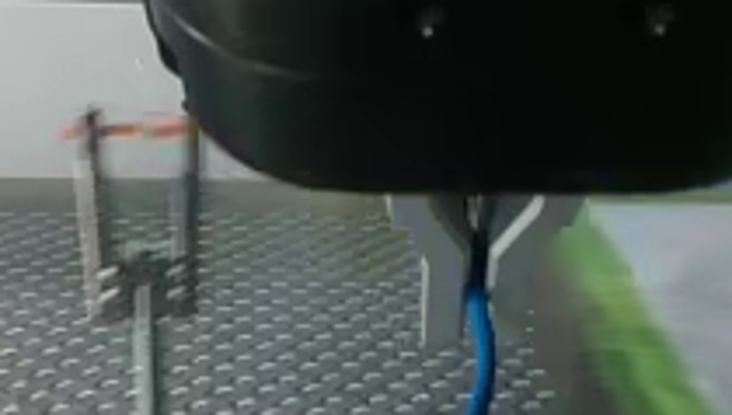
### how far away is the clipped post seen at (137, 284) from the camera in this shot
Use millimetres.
~316 mm

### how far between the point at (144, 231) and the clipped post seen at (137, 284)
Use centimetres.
~33.1 cm

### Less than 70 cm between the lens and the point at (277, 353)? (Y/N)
Y

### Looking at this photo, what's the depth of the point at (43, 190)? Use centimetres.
~69.6 cm

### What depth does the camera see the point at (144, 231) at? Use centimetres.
~64.0 cm

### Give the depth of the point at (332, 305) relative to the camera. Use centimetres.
~56.3 cm

